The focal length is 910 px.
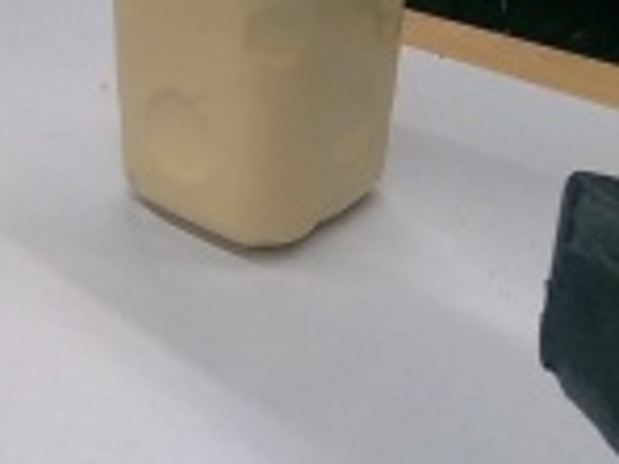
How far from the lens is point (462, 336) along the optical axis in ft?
0.976

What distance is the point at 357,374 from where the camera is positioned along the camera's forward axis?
27.9cm

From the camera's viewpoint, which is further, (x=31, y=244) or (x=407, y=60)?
(x=407, y=60)

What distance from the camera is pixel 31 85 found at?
1.431 feet

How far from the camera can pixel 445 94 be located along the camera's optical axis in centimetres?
45.0

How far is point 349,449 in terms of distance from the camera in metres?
0.253

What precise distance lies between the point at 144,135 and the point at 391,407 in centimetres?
12.9

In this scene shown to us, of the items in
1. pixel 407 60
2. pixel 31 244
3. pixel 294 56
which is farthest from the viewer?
pixel 407 60

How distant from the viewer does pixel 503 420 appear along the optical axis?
0.878ft

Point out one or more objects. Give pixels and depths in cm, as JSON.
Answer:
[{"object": "cup", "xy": [261, 64], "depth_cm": 28.2}]

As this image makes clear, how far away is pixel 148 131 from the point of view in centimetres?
32.2

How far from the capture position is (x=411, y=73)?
47.0 cm

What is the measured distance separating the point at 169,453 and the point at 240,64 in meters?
0.118

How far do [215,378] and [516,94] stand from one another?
0.246 metres

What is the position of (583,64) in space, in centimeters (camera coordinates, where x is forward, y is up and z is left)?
(53.1, 9.3, -14.7)

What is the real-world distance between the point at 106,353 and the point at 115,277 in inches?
1.55

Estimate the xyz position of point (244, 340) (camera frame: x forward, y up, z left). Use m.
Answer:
(0.288, -0.034, 0.021)

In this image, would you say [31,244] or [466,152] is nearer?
[31,244]
